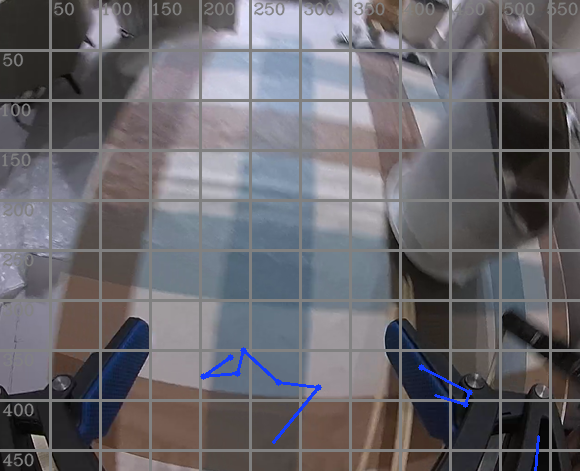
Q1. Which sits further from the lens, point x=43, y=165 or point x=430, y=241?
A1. point x=43, y=165

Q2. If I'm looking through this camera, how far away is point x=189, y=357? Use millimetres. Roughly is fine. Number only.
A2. 167

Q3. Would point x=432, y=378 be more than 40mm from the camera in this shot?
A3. Yes

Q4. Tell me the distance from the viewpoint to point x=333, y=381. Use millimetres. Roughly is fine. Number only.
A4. 176

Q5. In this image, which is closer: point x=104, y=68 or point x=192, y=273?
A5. point x=192, y=273

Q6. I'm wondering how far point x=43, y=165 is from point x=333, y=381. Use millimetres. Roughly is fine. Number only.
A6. 837

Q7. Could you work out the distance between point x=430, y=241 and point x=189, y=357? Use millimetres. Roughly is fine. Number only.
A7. 182

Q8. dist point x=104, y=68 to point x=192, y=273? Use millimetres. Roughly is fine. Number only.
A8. 999

